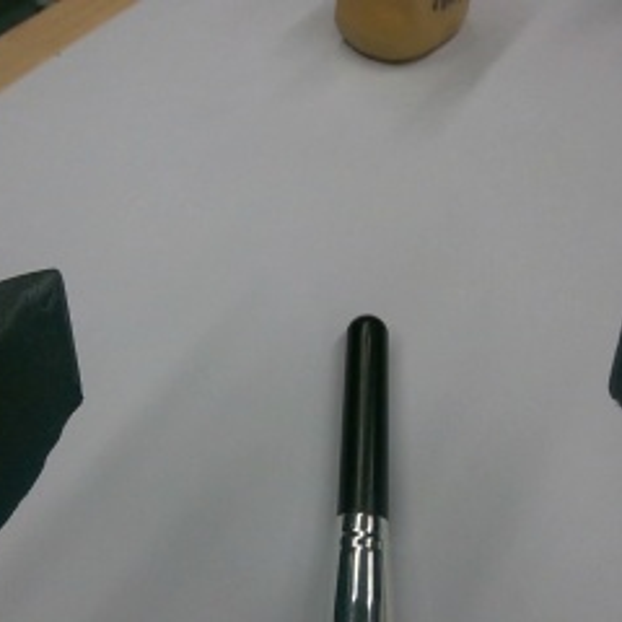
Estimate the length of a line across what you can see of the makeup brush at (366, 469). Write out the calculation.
True size ≈ 1.5 cm
Endpoints: (340, 469), (387, 469)
Size in pixels = 387 - 340 = 47 px
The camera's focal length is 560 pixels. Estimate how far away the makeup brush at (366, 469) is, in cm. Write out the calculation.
Distance from the camera = focal length × true size / size in pixels = 560 × 1.5 / 47 = 17.9 cm
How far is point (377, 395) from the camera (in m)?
0.202
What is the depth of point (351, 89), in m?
0.331
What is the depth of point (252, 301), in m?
0.248
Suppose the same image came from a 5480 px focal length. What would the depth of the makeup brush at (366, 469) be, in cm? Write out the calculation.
Distance from the camera = focal length × true size / size in pixels = 5480 × 1.5 / 47 = 174.9 cm
